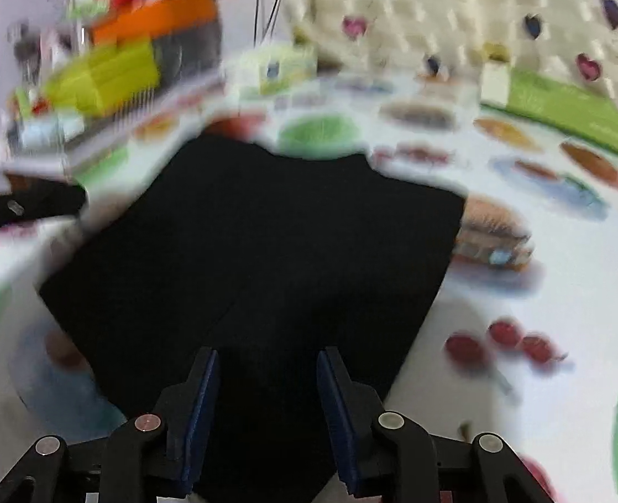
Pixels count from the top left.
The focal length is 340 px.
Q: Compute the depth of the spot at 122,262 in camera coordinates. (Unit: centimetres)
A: About 18.5 centimeters.
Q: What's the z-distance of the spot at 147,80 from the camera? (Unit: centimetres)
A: About 55.1 centimeters.
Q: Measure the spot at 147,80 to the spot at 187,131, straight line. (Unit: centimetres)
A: About 28.3 centimeters.
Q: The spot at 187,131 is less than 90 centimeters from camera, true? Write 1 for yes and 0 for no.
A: 1
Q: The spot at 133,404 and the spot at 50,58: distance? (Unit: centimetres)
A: About 108.5 centimeters.
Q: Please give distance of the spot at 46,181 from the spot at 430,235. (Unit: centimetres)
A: About 21.2 centimeters.
